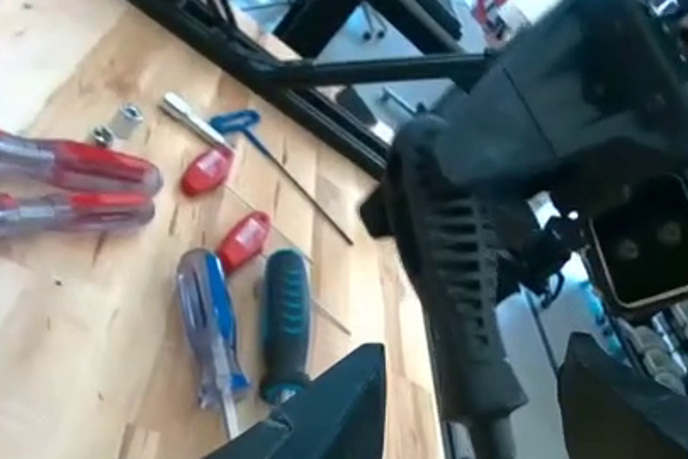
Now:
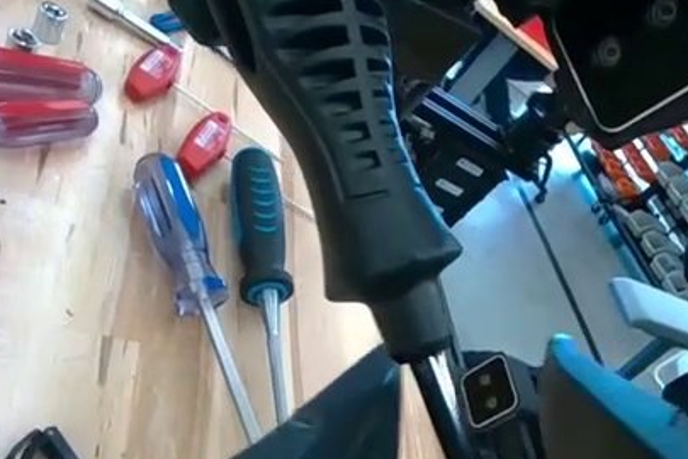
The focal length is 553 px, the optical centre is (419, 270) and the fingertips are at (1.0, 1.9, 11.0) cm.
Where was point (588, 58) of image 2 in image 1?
[614, 251]
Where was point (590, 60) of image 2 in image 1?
[615, 253]
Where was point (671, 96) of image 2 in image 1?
[672, 291]
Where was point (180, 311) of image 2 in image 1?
[202, 405]
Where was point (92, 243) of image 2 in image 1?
[131, 330]
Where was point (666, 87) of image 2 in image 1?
[668, 284]
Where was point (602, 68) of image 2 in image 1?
[623, 260]
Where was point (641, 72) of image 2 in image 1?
[650, 269]
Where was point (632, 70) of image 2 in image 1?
[644, 266]
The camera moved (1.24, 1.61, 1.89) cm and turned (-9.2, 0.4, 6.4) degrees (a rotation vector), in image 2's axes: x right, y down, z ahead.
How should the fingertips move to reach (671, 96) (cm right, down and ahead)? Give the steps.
Same point in image 1: (672, 291)
Lens distortion: small
Corrected for the turn = (672, 291) rotated by (9.2, -0.4, -6.4) degrees = (666, 174)
Disparity in y = 174 - 96 = 78 px
Pixels from centre = 174 - 270 = -96 px
Depth = (focal length * move down - pixels from centre * move ahead) / disparity = (553 * 1.61 - (-96) * 1.89) / 78 = (890.33 - (-181.44)) / 78 = 1071.77 / 78 = 13.7 cm
Right of the camera = (x - centre x) * depth / focal length = (671 - 419) * 13.7 / 553 = 6.2 cm
Down from the camera = (y - centre y) * depth / focal length = (96 - 270) * 13.7 / 553 = -4.3 cm
Offset = (right, down, depth) - fingertips = (6.2, -4.3, 13.7) - (1.0, 1.9, 11.0) = (5.2, -6.2, 2.7) cm
Would closing now pinch that exact spot? no
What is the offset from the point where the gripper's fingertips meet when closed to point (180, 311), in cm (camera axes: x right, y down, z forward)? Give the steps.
Same point in image 1: (202, 405)
Lens distortion: small
Corrected for the turn = (202, 405) rotated by (9.2, -0.4, -6.4) degrees = (215, 337)
Disparity in x = 215 - 180 = 35 px
Pixels from centre = 215 - 419 = -204 px
Depth = (focal length * move right - pixels from centre * move ahead) / disparity = (553 * 1.24 - (-204) * 1.89) / 35 = (685.72 - (-385.56)) / 35 = 1071.28 / 35 = 30.6 cm
Right of the camera = (x - centre x) * depth / focal length = (180 - 419) * 30.6 / 553 = -13.2 cm
Down from the camera = (y - centre y) * depth / focal length = (311 - 270) * 30.6 / 553 = 2.3 cm
Offset = (right, down, depth) - fingertips = (-13.2, 2.3, 30.6) - (1.0, 1.9, 11.0) = (-14.2, 0.4, 19.6) cm
Would closing now pinch that exact spot? no
